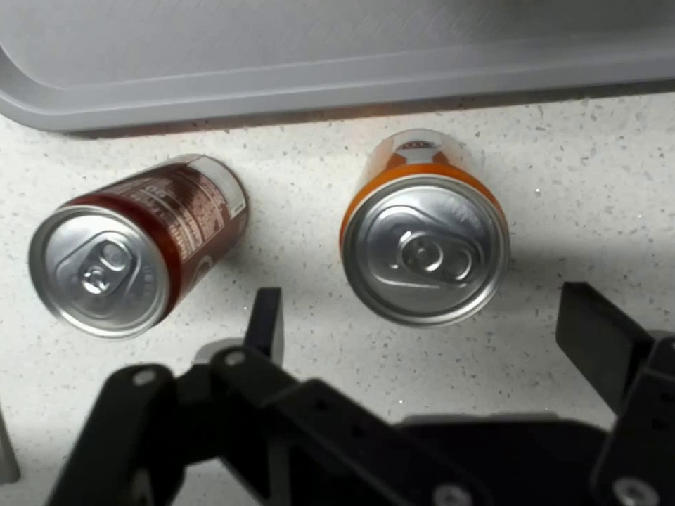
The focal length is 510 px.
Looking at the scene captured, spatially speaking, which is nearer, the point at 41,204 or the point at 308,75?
the point at 308,75

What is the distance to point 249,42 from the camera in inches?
9.67

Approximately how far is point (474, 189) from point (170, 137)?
0.585 feet

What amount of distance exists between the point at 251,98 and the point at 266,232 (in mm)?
75

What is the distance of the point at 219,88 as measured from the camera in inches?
9.73

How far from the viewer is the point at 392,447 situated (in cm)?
7.9

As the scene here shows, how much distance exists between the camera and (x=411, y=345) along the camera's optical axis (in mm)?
296

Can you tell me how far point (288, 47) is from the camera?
24.4 centimetres

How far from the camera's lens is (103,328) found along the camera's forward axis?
7.57 inches

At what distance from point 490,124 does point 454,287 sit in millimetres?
115

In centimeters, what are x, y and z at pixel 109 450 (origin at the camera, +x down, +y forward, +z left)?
(3.3, 8.5, 3.8)

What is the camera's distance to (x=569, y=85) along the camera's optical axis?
22.4 cm

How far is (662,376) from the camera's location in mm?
99

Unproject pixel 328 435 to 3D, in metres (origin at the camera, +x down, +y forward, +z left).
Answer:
(0.029, 0.083, 0.002)

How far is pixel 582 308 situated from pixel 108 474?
0.127 m

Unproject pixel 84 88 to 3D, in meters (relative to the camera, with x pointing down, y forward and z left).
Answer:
(-0.085, 0.263, 0.131)

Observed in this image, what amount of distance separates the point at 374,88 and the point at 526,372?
0.179m

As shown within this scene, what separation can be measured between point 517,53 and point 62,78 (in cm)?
22.6

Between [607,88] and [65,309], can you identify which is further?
[607,88]

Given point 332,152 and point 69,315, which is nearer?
point 69,315

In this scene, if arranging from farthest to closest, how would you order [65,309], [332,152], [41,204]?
[41,204]
[332,152]
[65,309]

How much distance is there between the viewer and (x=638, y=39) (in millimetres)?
225

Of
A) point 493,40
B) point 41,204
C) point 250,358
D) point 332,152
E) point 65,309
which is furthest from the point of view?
point 41,204
